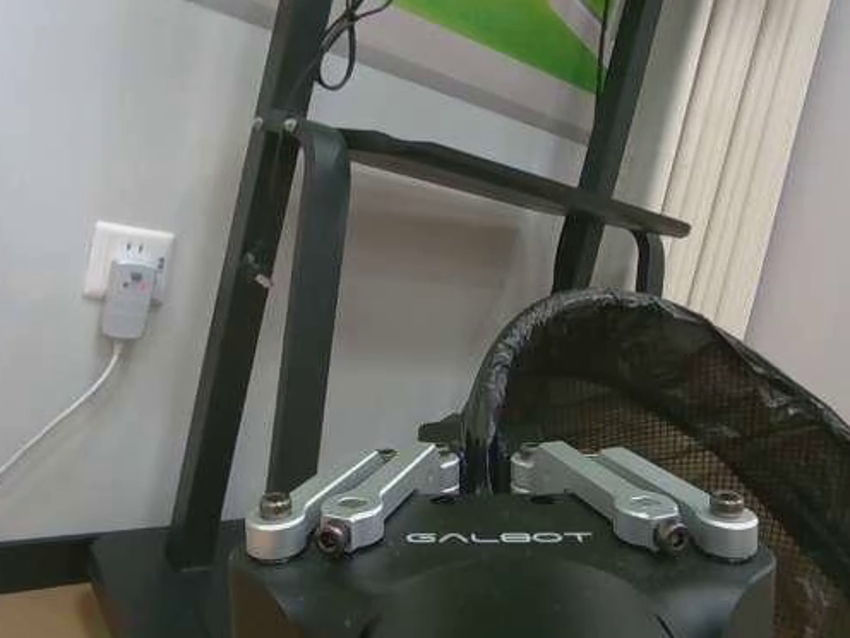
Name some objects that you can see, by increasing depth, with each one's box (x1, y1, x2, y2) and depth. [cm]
white power adapter: [101, 259, 158, 340]; 73.5 cm
white wall outlet: [84, 221, 175, 304]; 73.9 cm

